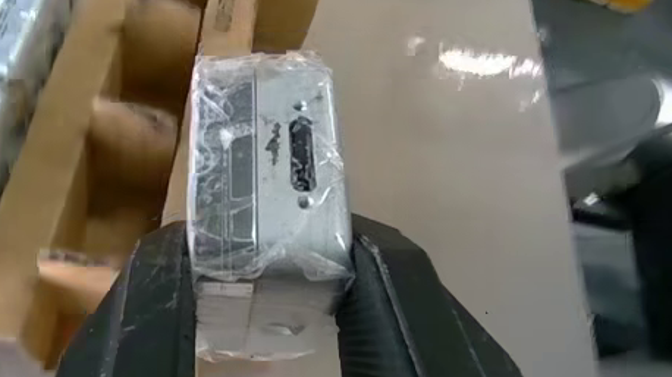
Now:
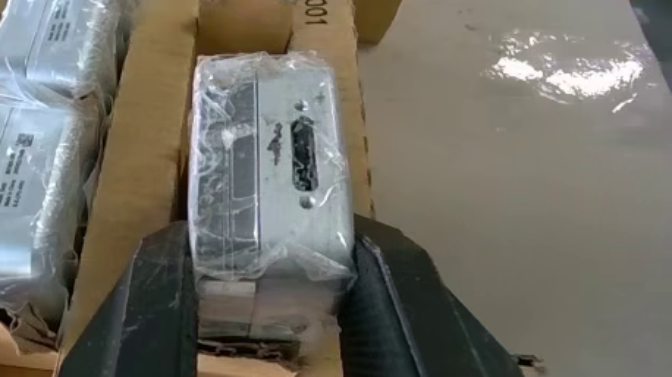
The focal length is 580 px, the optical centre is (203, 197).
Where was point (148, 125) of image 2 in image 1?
[66, 107]
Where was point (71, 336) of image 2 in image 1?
out of view
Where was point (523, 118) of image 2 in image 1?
[410, 120]
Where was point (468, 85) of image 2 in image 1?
[368, 90]
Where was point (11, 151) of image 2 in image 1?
out of view
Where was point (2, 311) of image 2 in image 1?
out of view
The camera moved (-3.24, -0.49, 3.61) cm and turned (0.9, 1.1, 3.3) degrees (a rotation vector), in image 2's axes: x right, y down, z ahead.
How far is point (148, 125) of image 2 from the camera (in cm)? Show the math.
Match in image 1: (66, 107)
Lens distortion: small
Corrected for the turn = (66, 107) rotated by (-0.9, -1.1, -3.3) degrees = (50, 124)
Disparity in x = 50 - 148 = -98 px
Pixels from centre = 50 - 203 = -153 px
Depth = (focal length × move right - pixels from centre × move ahead) / disparity = (580 × (-3.24) - (-153) × 3.61) / (-98) = (-1879.2 - (-552.33)) / (-98) = -1326.87 / (-98) = 13.5 cm
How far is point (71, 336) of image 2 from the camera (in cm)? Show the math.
Match in image 1: out of view, so can't triangulate
Depth by eye ≈ 10.7 cm
